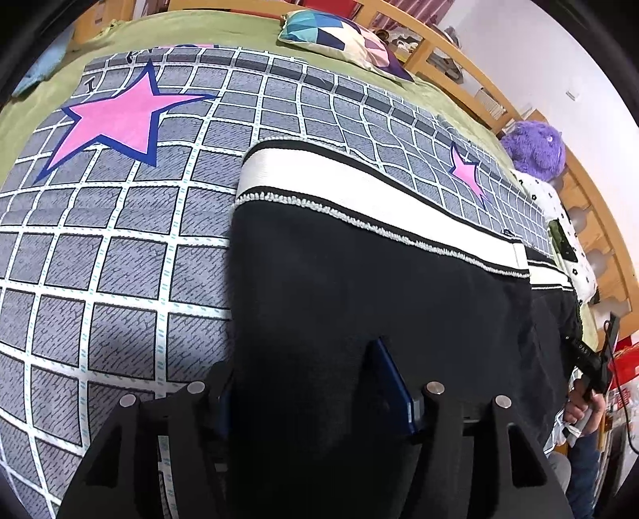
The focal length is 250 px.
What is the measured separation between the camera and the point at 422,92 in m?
0.57

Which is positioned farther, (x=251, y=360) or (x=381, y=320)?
(x=381, y=320)

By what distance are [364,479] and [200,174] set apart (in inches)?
7.58

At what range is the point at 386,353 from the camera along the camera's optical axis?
0.315ft

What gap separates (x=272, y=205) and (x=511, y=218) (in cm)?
49.8

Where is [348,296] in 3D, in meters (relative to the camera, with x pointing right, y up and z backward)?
(0.015, -0.009, -0.115)

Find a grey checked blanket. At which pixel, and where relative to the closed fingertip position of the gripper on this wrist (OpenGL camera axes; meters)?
(119, 248), offset (-0.105, 0.051, 0.029)

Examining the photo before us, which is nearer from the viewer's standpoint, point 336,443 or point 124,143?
point 336,443

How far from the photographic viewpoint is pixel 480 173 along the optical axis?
35.2 cm

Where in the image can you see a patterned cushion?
(340, 36)

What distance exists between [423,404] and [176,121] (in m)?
0.24

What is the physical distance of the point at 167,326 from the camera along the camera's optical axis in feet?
0.32

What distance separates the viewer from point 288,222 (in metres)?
0.11

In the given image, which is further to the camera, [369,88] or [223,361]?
[369,88]

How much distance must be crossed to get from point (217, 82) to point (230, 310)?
250mm

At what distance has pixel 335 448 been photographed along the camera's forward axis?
0.277ft

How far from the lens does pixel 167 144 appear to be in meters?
0.14

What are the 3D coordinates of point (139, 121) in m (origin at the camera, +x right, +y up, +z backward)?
(-0.149, 0.132, -0.135)

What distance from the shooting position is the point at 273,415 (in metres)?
0.08
